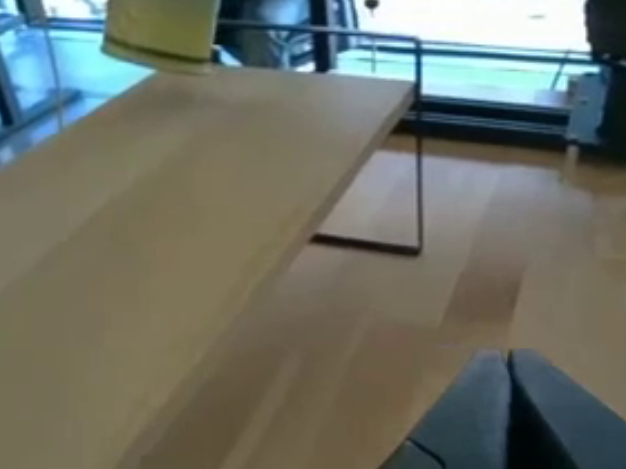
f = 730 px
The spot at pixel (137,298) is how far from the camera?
~32.8 centimetres

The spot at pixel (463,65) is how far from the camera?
~314.1 centimetres

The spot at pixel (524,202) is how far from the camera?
~65.4 centimetres

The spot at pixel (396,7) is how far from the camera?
~337.3 centimetres

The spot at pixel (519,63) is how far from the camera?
~318.3 centimetres

